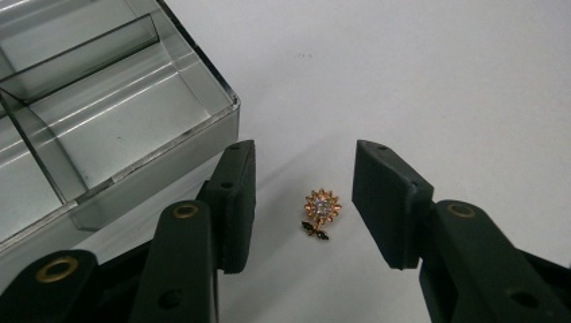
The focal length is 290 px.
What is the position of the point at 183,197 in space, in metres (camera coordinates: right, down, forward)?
(-0.043, 0.015, 0.123)

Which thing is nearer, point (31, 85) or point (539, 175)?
point (31, 85)

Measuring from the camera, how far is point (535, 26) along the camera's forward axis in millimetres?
182

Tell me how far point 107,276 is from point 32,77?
0.091 metres

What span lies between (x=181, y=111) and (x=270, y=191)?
0.054 meters

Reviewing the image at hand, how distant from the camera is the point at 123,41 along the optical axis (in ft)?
0.391

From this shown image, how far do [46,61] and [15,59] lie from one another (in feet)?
0.132

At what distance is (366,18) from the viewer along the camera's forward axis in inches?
6.42

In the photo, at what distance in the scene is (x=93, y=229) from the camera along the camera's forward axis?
10.0 cm

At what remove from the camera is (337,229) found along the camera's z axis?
128 millimetres

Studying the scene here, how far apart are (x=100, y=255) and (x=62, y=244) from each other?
2.2 cm

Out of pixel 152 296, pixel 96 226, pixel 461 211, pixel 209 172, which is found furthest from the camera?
pixel 209 172

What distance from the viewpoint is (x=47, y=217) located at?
0.074 meters

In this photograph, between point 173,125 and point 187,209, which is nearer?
point 187,209

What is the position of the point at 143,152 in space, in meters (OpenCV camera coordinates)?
(-0.061, -0.004, 0.125)

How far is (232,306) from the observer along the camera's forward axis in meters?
0.114

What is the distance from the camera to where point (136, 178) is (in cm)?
8.7

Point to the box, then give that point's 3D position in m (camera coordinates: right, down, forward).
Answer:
[136, 128], at (-0.065, -0.015, 0.127)
